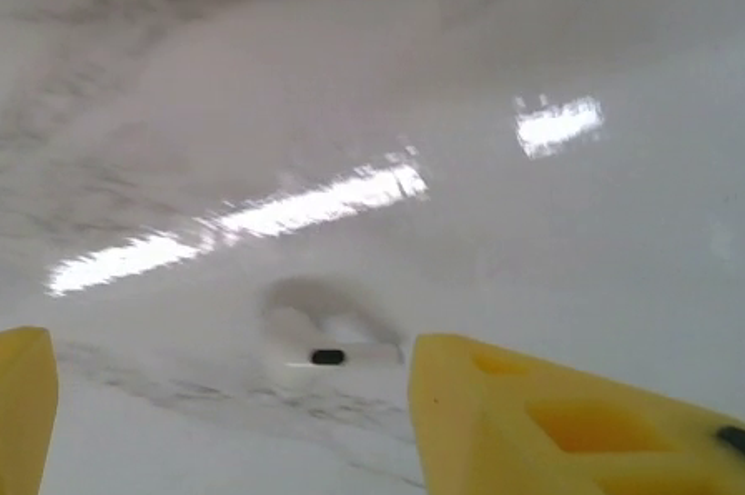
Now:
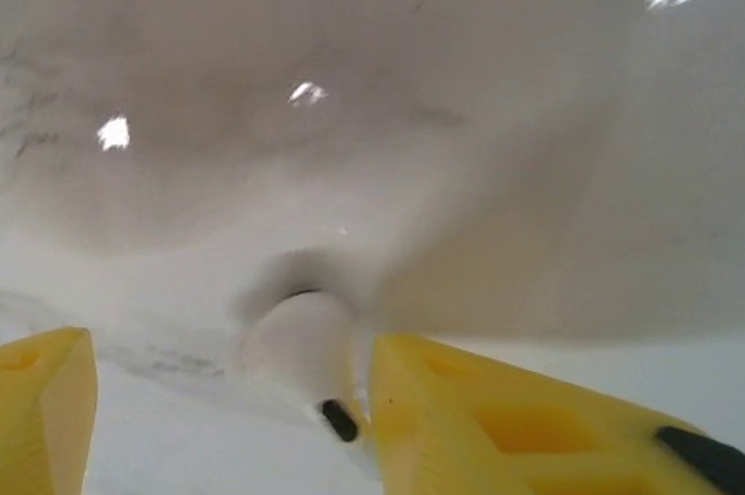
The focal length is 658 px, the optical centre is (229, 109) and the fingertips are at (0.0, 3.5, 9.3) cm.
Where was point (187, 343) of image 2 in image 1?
[199, 373]
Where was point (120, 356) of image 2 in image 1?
[148, 390]
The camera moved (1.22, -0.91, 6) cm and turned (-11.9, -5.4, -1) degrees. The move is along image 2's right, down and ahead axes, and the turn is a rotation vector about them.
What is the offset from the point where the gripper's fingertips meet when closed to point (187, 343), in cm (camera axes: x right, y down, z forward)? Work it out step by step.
Match in image 1: (199, 373)
Lens distortion: small
Corrected for the turn = (199, 373) rotated by (11.9, 5.4, 1) degrees = (258, 224)
Shift in y = 224 − 343 = -119 px
Pixels from centre = 224 − 109 = 115 px
Depth = (focal length × move down − pixels from centre × move ahead) / shift = (658 × (-0.91) − 115 × 6) / (-119) = (-598.78 − 690) / (-119) = -1288.78 / (-119) = 10.8 cm
Right of the camera = (x − centre x) × depth / focal length = (187 − 229) × 10.8 / 658 = -0.7 cm
Down from the camera = (y − centre y) × depth / focal length = (343 − 109) × 10.8 / 658 = 3.8 cm
From the fingertips = (right, down, depth) − fingertips = (-0.7, 3.8, 10.8) − (0.0, 3.5, 9.3) = (-0.7, 0.3, 1.5) cm
Would the fingertips close on that exact spot? maybe
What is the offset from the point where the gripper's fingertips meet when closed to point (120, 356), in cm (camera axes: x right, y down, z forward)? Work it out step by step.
Match in image 1: (148, 390)
Lens distortion: small
Corrected for the turn = (148, 390) rotated by (11.9, 5.4, 1) degrees = (210, 237)
Shift in y = 237 − 356 = -119 px
Pixels from centre = 237 − 109 = 128 px
Depth = (focal length × move down − pixels from centre × move ahead) / shift = (658 × (-0.91) − 128 × 6) / (-119) = (-598.78 − 768) / (-119) = -1366.78 / (-119) = 11.5 cm
Right of the camera = (x − centre x) × depth / focal length = (120 − 229) × 11.5 / 658 = -1.9 cm
Down from the camera = (y − centre y) × depth / focal length = (356 − 109) × 11.5 / 658 = 4.3 cm
From the fingertips = (right, down, depth) − fingertips = (-1.9, 4.3, 11.5) − (0.0, 3.5, 9.3) = (-1.9, 0.8, 2.2) cm
Would the fingertips close on that exact spot? no
